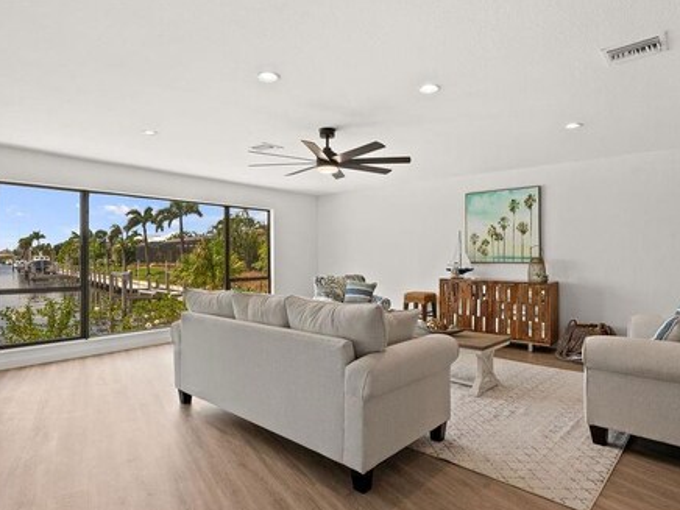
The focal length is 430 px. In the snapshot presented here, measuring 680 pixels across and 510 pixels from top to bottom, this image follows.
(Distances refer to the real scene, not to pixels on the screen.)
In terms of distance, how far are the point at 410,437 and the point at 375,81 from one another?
233 cm

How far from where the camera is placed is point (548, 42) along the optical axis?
244 centimetres

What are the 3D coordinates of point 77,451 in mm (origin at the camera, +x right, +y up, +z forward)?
(-1677, -1252, 2685)

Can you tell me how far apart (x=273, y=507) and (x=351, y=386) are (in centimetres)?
70

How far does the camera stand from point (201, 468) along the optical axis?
249 centimetres

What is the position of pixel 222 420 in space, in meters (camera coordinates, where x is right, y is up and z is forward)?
(-0.90, -1.26, 3.24)

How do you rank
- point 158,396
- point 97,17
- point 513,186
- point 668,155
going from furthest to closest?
point 513,186
point 668,155
point 158,396
point 97,17

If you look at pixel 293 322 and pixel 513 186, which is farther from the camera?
pixel 513 186

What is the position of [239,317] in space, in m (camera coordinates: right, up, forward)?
(-0.74, -0.46, 3.12)

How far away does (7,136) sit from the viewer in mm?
4183

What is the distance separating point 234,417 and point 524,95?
10.9ft

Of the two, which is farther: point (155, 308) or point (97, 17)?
point (155, 308)

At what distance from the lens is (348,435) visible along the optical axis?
7.44 feet

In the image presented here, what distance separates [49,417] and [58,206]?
2945mm

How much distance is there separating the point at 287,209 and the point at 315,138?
361 cm

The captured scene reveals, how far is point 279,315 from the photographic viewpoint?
2821mm

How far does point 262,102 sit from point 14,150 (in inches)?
130

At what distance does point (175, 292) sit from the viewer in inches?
251

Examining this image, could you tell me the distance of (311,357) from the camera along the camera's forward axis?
2469 millimetres

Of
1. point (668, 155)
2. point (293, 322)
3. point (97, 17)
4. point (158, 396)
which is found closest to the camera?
point (97, 17)

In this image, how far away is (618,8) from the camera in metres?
2.10

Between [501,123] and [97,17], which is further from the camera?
[501,123]

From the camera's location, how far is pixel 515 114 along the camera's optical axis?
3671mm
